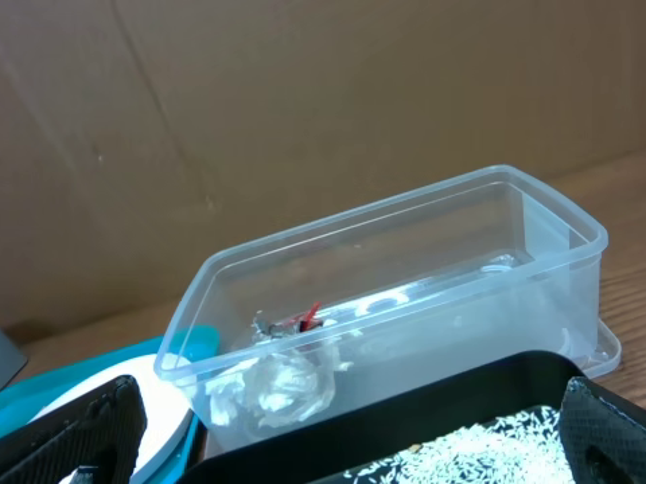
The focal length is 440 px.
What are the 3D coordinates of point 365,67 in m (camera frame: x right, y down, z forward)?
(0.054, -0.220, 0.547)

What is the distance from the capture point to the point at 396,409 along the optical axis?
11.19 inches

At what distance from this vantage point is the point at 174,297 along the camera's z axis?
67.2cm

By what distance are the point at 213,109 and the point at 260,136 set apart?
6.6 centimetres

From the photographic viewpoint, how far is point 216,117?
0.57 metres

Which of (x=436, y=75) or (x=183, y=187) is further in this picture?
(x=183, y=187)

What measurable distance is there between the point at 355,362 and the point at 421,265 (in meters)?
0.19

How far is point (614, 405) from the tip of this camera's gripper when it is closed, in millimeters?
51

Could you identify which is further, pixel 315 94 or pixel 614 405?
pixel 315 94

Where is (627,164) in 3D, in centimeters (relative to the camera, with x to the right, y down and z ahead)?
(41.5, -10.5, 56.4)

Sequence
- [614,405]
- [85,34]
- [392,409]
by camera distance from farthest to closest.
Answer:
[85,34], [392,409], [614,405]

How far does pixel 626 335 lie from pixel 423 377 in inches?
6.41

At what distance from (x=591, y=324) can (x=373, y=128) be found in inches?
14.71

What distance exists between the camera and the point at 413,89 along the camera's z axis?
1.834 feet

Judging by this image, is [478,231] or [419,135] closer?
[478,231]

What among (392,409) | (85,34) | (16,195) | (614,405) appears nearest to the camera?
(614,405)

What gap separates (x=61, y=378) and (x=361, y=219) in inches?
15.91

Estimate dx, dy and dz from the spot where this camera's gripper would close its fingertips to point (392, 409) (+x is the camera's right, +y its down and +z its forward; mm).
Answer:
(40, 76, 189)

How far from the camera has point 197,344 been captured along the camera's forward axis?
35.9 centimetres

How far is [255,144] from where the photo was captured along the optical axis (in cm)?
58.3

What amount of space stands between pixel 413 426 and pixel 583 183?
443 mm

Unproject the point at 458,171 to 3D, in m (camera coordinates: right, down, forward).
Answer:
(0.192, -0.100, 0.607)

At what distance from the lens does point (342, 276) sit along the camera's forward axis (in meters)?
0.46

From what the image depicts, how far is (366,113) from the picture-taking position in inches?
22.43

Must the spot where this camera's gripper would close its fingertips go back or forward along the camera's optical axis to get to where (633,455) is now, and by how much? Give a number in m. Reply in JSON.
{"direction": "back", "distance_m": 0.027}

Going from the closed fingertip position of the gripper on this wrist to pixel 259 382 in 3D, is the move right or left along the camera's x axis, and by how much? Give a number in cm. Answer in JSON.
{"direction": "left", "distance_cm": 4.9}

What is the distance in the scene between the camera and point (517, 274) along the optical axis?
0.27 metres
